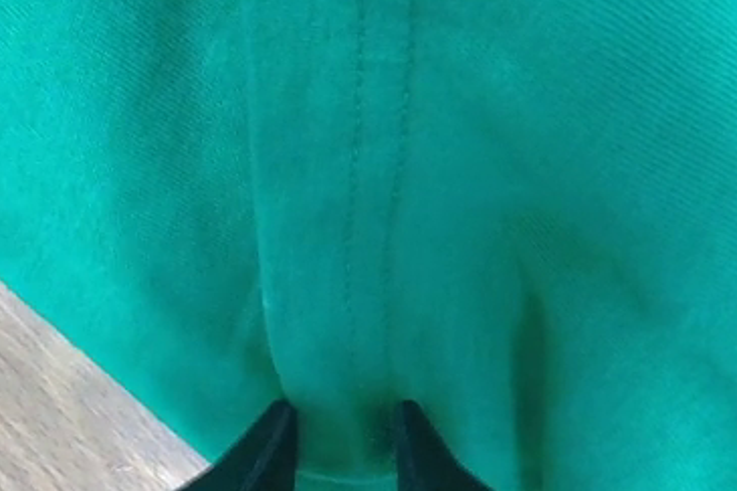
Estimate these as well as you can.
* **side shift to align with the fabric at [594, 138] (cm):** 3.5 to the right
